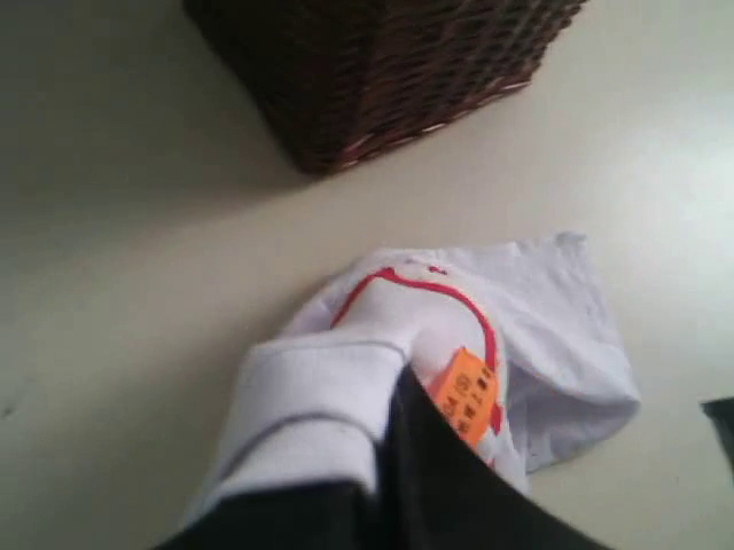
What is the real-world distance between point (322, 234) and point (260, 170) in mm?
76

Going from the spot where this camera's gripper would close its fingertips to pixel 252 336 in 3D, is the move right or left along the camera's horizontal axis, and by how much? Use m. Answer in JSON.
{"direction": "left", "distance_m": 0.083}

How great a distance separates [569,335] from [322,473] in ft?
1.38

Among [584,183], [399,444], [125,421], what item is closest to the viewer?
[399,444]

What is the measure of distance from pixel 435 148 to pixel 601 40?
261 mm

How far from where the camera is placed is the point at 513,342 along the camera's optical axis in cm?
42.1

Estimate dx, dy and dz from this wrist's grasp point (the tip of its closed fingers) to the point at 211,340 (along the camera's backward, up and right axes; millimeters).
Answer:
(-286, -34, -112)

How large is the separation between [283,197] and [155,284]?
121 millimetres

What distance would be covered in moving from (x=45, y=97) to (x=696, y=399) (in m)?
0.58

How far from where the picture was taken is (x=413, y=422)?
0.290ft

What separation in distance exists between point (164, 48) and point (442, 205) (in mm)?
278

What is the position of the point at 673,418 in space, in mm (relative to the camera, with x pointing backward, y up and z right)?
(-455, -135, 246)

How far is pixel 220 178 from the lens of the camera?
0.46 meters

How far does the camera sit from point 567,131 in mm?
560

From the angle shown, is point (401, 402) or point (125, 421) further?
point (125, 421)

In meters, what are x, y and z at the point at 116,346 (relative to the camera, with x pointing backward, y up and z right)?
(-0.392, -0.067, -0.171)

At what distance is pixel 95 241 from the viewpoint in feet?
1.37

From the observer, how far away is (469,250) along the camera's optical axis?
18.79 inches

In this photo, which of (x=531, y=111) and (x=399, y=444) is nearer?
(x=399, y=444)

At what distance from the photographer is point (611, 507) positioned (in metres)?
0.42

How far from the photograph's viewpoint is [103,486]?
14.09 inches

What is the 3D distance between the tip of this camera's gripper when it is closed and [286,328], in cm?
29.7

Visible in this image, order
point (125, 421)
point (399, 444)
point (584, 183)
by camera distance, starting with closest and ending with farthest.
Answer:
point (399, 444) → point (125, 421) → point (584, 183)

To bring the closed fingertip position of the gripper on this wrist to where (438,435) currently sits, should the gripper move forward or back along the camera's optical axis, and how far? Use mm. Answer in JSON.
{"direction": "back", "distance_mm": 35}

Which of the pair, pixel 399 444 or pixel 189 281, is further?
pixel 189 281

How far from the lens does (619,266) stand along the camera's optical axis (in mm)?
506

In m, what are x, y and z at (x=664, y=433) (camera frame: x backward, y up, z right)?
(-0.448, -0.145, 0.235)
